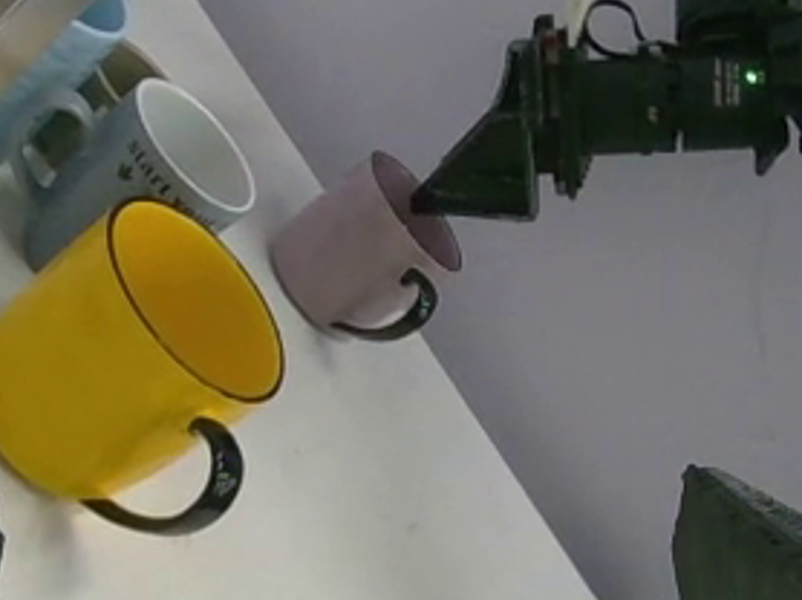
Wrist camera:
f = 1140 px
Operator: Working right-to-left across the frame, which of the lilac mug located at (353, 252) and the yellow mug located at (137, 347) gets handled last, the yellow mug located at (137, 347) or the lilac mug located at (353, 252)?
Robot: The yellow mug
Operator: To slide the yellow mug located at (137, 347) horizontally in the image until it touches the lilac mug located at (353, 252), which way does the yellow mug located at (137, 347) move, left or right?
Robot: Right
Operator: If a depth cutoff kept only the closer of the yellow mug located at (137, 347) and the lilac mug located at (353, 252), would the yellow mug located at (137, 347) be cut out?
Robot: No
